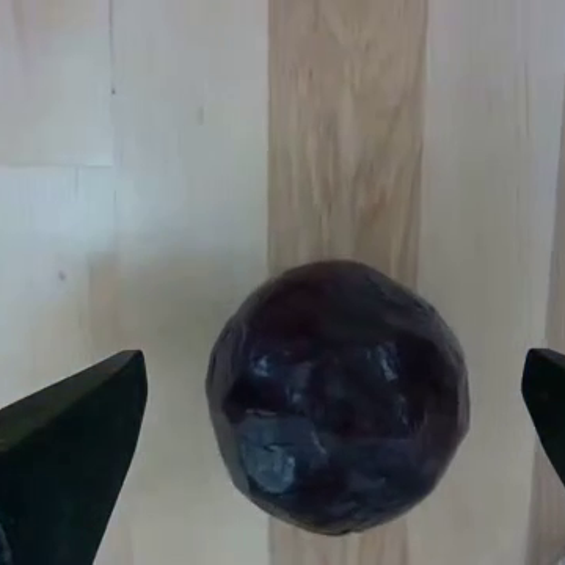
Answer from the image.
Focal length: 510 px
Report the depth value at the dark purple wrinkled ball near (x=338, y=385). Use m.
about 0.104 metres

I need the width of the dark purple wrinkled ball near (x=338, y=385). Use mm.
about 59 millimetres

